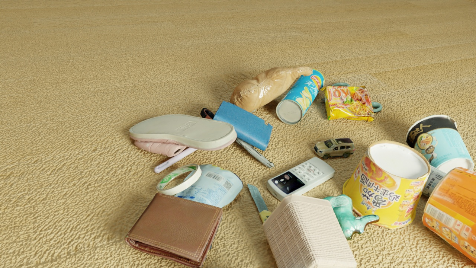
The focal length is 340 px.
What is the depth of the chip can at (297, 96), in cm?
91.3
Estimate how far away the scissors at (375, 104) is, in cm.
98.6
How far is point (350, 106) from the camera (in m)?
0.881
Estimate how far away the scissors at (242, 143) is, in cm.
77.0
